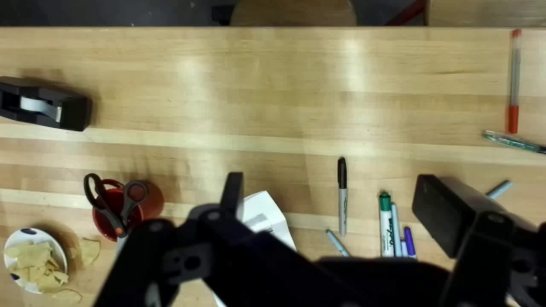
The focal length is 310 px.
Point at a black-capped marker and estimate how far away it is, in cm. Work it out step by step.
Pixel: (343, 192)
Edges: (341, 157), (344, 235)
Size in the image = sqrt((344 - 341)^2 + (235 - 157)^2) = 78 px
Actual size: about 13.6 cm
Depth = focal length * actual size / size in the image = 310 * 13.6 / 78 = 54.1 cm
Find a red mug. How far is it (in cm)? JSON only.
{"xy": [155, 202], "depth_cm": 54.8}
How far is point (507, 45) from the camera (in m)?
0.467
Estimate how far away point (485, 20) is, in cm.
59.1
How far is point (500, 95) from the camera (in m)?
0.478
